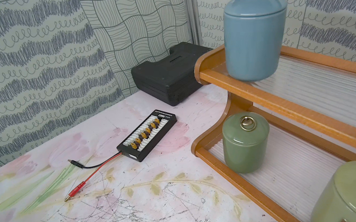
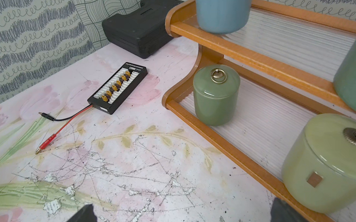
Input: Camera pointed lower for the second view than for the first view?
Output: Yes
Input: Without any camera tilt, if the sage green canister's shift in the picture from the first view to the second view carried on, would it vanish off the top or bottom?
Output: Top
